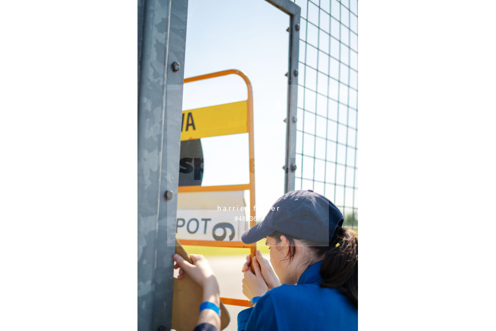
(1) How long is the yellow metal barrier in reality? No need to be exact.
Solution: 3 ft.
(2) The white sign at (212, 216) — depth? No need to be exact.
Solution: 8 ft.
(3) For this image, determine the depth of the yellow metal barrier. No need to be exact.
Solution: 8 ft.
